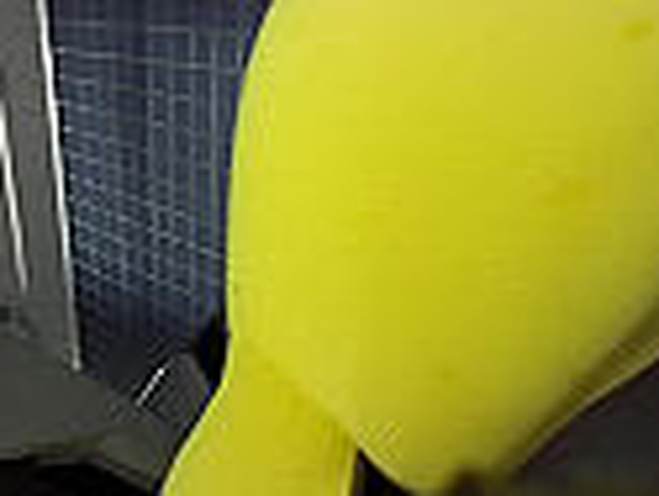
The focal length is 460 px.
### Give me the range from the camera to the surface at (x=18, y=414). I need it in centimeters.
23.4 centimeters

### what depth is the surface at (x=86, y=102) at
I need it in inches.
37.0 inches

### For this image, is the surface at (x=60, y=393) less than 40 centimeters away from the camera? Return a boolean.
True

